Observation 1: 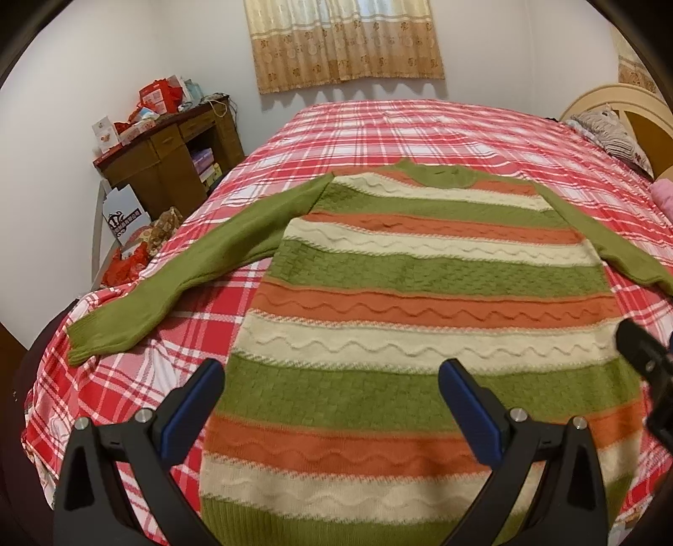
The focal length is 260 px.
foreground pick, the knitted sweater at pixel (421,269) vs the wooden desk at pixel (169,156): The knitted sweater
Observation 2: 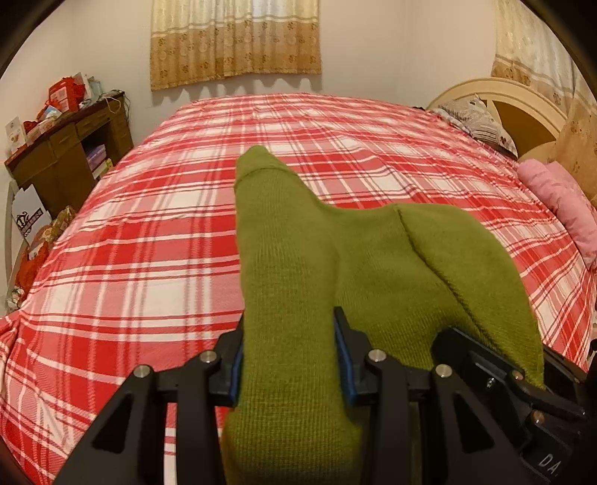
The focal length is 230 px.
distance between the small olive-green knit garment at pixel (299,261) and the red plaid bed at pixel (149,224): 23.2 centimeters
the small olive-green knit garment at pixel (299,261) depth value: 11.2 centimeters
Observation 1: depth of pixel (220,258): 23.9 centimeters
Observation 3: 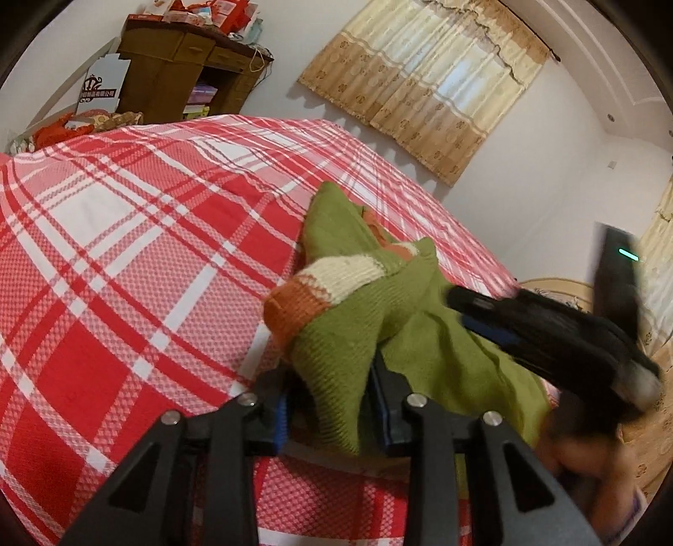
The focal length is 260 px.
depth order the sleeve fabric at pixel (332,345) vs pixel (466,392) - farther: Pixel (466,392)
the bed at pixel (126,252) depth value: 8.9 centimeters
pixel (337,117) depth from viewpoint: 168.1 centimeters
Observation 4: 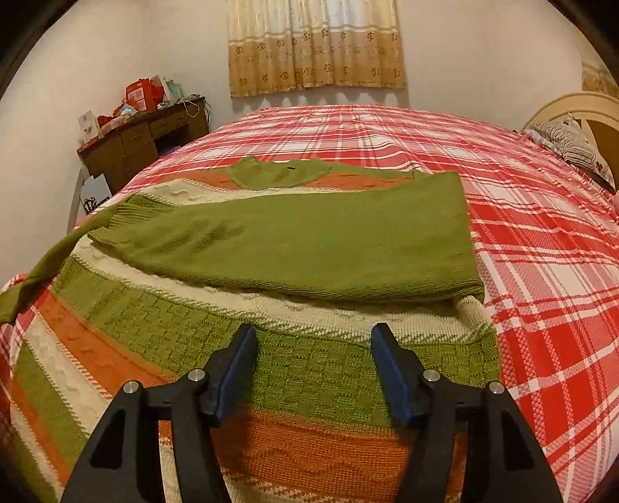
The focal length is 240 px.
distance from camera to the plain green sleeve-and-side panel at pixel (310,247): 15.7 centimeters
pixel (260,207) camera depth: 21.0 centimeters
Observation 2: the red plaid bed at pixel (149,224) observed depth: 24.9 centimeters
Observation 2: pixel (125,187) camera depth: 31.6 centimeters
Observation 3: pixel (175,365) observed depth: 7.9 centimeters
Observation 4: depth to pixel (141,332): 11.6 centimeters
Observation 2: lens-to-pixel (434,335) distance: 10.4 centimeters
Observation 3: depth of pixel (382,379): 9.0 centimeters
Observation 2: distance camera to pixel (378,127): 61.5 centimeters
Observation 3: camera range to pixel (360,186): 39.8 centimeters
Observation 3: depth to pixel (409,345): 15.2 centimeters
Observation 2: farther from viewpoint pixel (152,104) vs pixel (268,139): Pixel (152,104)
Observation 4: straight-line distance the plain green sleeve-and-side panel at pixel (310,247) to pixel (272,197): 9.3 centimeters
